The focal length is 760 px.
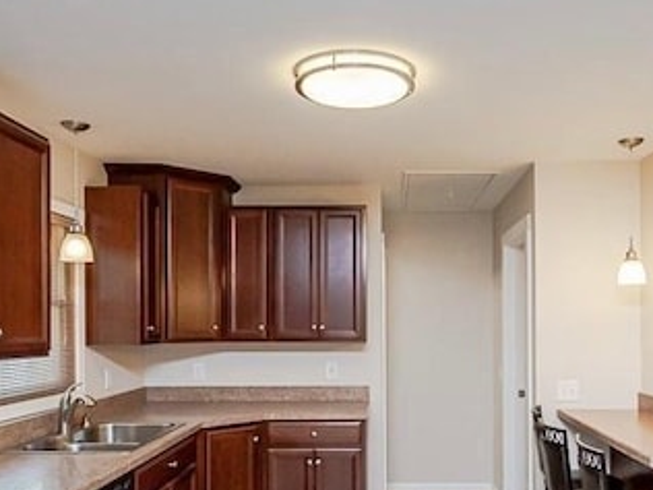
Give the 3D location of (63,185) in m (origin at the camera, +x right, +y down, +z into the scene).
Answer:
(-1.37, -0.31, 4.05)

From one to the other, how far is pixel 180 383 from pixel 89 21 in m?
3.17

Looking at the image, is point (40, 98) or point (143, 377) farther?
point (143, 377)

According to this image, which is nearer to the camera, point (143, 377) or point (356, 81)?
point (356, 81)

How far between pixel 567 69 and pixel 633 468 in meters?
1.97

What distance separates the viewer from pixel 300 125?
3.61m

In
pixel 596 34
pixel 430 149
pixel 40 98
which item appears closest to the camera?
pixel 596 34

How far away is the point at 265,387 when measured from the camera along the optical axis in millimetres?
5125

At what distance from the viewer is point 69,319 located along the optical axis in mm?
4200

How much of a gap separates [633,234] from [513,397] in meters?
1.72

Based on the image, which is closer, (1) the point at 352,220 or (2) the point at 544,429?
(2) the point at 544,429

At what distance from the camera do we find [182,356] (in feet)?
16.8

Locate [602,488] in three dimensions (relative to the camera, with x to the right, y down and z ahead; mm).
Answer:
(1041, 920, 2768)

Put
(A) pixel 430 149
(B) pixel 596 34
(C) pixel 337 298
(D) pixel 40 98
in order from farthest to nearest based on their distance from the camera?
(C) pixel 337 298 > (A) pixel 430 149 > (D) pixel 40 98 > (B) pixel 596 34

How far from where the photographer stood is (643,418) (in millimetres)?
3730

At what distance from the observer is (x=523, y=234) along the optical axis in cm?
479

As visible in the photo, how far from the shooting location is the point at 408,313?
6.22 m

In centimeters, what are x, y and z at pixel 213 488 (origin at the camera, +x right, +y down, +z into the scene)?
(-63, 138, 425)

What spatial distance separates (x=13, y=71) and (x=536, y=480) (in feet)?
11.4

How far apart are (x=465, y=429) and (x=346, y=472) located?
196 centimetres

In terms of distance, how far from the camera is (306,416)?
450 cm

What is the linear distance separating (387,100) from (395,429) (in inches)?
156

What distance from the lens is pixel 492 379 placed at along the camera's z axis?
6092 millimetres
